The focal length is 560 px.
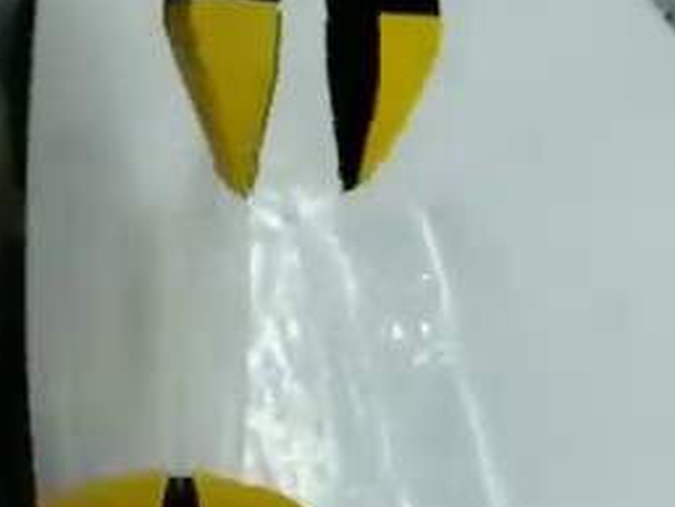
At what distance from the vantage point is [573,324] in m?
0.311

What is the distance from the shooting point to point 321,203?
0.256 metres

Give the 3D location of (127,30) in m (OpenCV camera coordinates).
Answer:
(-0.102, -0.114, 0.251)

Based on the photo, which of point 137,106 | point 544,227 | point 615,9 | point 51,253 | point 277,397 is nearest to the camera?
point 51,253

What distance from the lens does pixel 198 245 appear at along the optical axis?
21.4 centimetres

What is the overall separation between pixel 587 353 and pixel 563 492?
86 millimetres

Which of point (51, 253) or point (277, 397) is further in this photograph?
point (277, 397)

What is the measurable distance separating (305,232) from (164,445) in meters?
0.111

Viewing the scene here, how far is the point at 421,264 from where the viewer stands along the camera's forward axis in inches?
10.58

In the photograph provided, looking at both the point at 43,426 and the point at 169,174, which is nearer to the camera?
the point at 43,426

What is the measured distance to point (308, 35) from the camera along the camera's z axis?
31.6cm

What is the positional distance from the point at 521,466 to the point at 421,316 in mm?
90

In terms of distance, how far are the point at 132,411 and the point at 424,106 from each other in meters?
0.248

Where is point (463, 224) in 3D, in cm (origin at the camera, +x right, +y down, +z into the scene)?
(6.9, -1.4, 29.8)

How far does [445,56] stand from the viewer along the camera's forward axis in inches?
14.99

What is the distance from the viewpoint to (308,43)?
1.022 feet

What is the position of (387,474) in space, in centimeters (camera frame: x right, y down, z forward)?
(2.4, 8.6, 21.0)

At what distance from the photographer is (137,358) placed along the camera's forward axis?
0.596 feet

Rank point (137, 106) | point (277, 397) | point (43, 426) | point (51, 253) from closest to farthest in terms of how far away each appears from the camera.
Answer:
1. point (43, 426)
2. point (51, 253)
3. point (277, 397)
4. point (137, 106)

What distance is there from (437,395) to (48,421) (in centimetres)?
15.9

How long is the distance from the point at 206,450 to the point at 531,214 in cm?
24.6

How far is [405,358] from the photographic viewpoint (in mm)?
239

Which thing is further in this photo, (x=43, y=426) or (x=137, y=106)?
(x=137, y=106)
